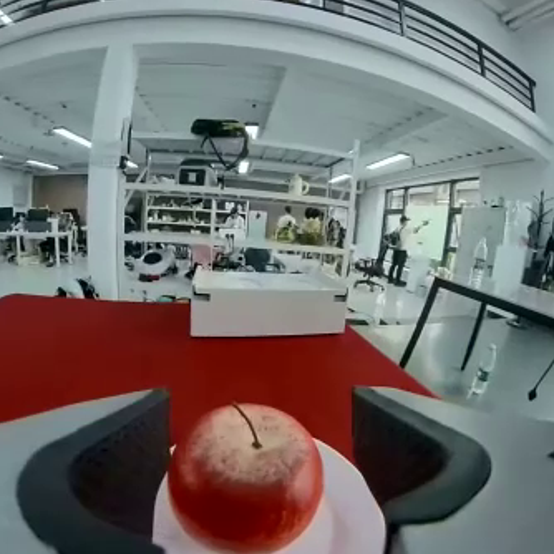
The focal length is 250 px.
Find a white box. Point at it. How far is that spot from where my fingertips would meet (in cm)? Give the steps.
Where the fingertips would meet: at (282, 382), depth ≈ 11.0 cm
White box: at (266, 306), depth ≈ 37.3 cm
Ahead = object depth − fingertip depth = 37.3 − 11.0 = 26.3 cm
Right of the fingertips ≈ -0.7 cm
Down from the fingertips ≈ 0.4 cm
Total distance = √(ahead² + right² + down²) = √(26.3² + (-0.7)² + 0.4²) = 26.3 cm
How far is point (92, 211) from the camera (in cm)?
177.3
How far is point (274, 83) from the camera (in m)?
2.629
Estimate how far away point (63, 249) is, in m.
5.143
